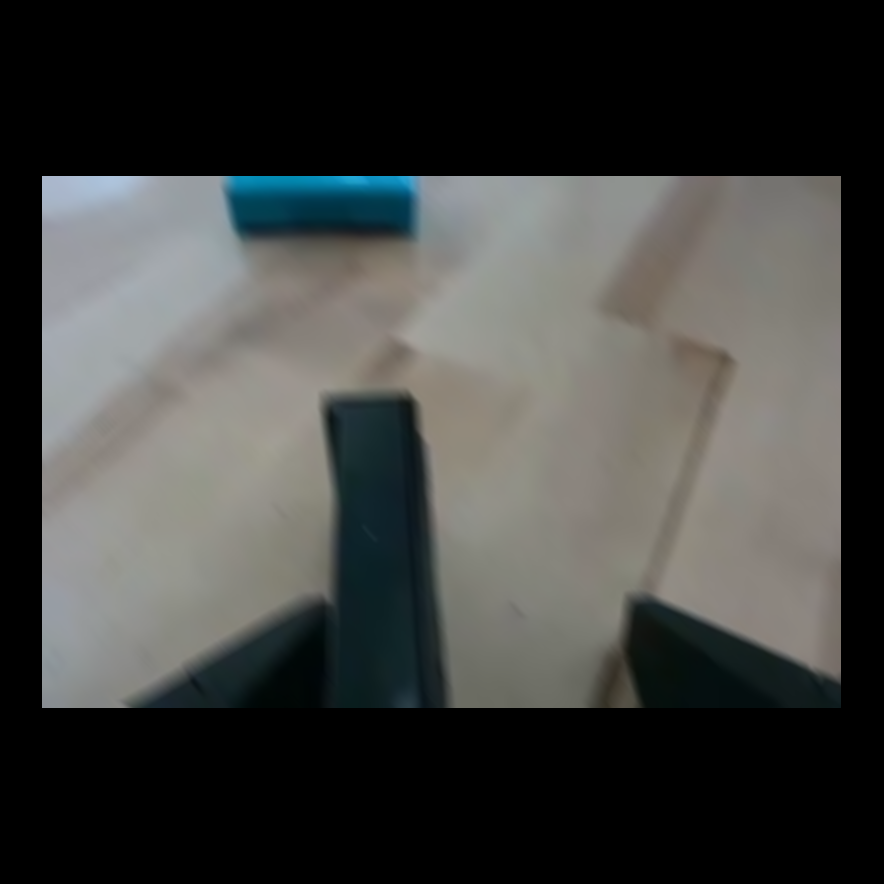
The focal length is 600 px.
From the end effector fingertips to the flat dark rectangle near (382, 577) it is 30 mm.
